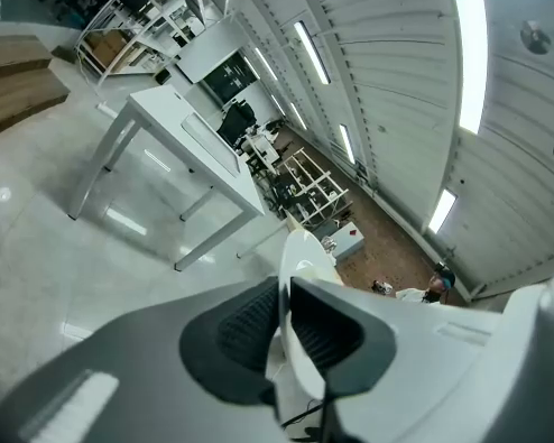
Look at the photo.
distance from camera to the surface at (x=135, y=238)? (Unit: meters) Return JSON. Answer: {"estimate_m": 0.81}
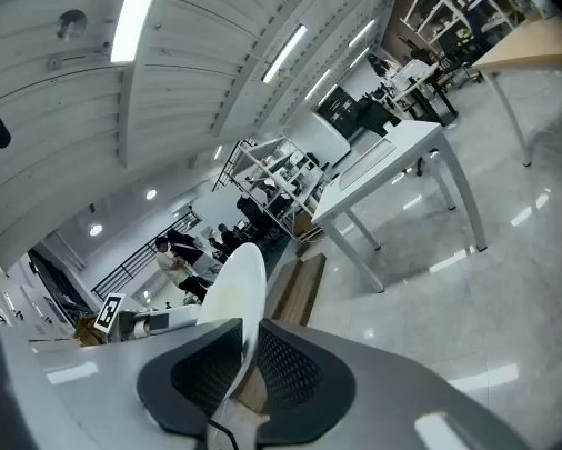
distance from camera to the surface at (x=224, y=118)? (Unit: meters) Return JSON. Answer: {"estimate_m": 2.36}
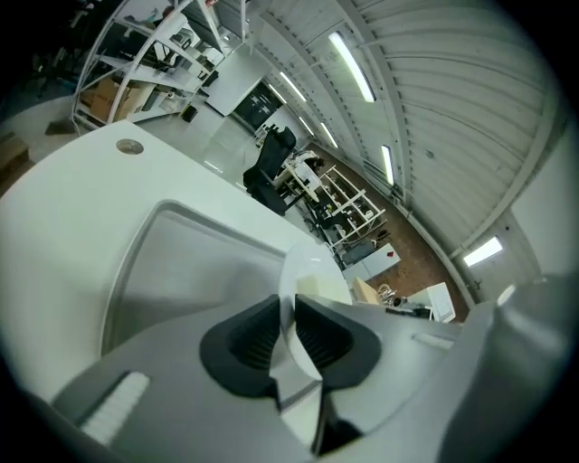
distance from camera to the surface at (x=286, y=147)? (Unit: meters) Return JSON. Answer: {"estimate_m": 1.29}
